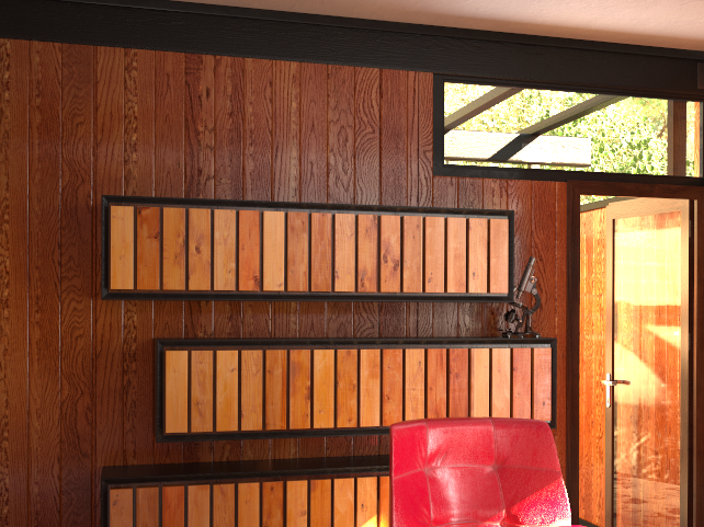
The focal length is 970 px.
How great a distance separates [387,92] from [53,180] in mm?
1435

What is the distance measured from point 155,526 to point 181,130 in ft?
5.20

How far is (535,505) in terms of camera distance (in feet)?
10.1

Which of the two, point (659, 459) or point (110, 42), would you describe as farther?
point (659, 459)

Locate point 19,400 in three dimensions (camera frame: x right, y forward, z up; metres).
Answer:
(-1.30, 3.90, -0.54)

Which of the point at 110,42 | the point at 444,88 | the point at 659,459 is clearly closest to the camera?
the point at 110,42

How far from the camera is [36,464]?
154 inches

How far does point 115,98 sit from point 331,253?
1.08 meters

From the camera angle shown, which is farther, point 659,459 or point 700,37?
point 659,459

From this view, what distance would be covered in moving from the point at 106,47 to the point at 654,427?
3.16 m

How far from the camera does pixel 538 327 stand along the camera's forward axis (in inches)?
173

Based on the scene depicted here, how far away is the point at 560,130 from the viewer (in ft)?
14.8

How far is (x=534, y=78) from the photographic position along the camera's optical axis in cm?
445

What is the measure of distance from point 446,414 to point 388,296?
0.55 m

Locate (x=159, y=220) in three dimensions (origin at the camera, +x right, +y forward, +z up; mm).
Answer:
(-725, 3765, 160)

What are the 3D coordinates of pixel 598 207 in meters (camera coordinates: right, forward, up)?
(1.46, 5.70, 0.33)

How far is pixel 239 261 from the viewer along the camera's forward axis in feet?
12.5

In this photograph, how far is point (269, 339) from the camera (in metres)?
3.86

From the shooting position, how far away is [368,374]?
389cm

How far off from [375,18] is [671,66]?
147cm

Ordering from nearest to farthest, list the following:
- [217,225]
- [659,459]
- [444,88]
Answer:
1. [217,225]
2. [444,88]
3. [659,459]

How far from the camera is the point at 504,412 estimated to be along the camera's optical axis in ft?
13.1
